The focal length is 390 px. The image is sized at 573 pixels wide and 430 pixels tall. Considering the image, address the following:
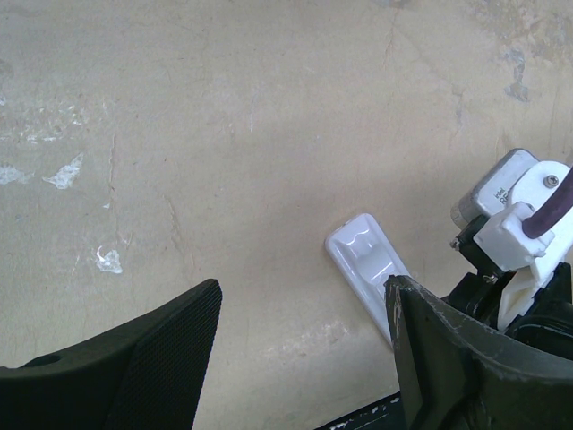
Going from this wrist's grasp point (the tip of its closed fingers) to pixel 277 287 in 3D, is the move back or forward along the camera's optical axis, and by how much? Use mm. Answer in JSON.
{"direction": "forward", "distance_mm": 173}

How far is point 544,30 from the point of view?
0.395 m

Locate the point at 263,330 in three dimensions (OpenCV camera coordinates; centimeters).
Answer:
(-1.8, 9.4, 31.7)

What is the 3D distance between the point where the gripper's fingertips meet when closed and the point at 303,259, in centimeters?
17.9

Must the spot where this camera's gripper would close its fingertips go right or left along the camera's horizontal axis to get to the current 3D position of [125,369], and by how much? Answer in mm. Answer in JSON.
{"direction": "left", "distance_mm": 42}

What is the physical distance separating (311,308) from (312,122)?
6.29 inches

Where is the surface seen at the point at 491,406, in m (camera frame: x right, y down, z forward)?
(0.037, 0.034, 0.064)

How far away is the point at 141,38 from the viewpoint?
1.017 feet

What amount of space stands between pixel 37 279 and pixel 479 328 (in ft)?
0.973

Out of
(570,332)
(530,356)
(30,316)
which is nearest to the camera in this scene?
(530,356)

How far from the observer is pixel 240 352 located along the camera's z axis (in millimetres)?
312

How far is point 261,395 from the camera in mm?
314

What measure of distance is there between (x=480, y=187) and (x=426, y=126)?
222 millimetres

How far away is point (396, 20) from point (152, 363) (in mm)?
369

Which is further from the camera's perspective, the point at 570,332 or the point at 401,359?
the point at 570,332

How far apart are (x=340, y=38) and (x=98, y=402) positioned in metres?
0.343

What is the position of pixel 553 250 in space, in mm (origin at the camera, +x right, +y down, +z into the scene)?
(104, 14, 138)

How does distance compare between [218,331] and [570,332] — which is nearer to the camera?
[570,332]

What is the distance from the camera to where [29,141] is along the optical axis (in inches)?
11.47

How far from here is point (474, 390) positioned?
7.3cm

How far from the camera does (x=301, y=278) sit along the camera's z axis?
32.5 centimetres

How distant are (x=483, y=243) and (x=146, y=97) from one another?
0.268 metres

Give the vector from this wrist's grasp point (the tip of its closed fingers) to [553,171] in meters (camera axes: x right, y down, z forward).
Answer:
(0.106, -0.044, 0.005)

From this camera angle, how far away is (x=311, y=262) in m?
0.327

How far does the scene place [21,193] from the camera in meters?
0.288

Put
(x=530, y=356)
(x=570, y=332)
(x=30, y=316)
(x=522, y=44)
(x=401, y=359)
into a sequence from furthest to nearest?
(x=522, y=44) → (x=30, y=316) → (x=570, y=332) → (x=401, y=359) → (x=530, y=356)

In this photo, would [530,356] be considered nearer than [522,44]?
Yes
